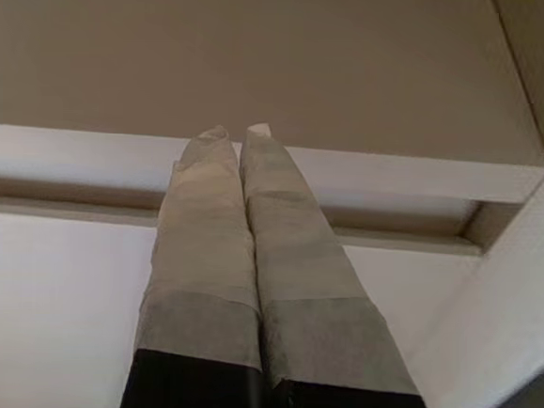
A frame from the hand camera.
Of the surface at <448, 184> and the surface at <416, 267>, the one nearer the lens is the surface at <448, 184>.
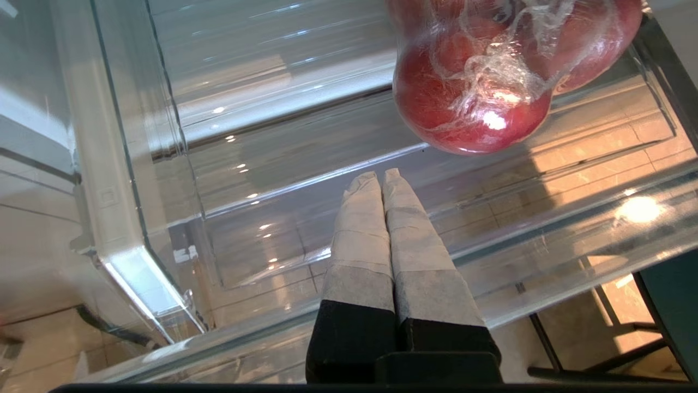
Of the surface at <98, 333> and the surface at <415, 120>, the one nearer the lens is the surface at <415, 120>.
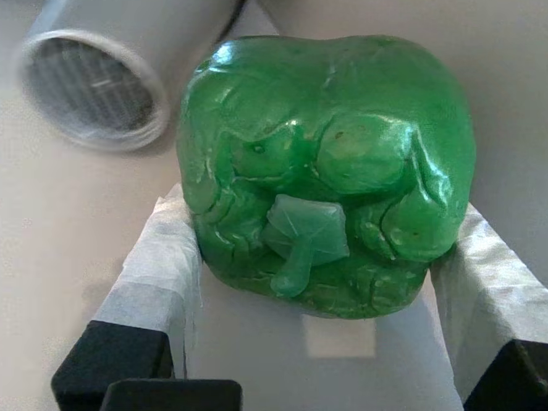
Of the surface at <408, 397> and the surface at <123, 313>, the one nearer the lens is the surface at <123, 313>.
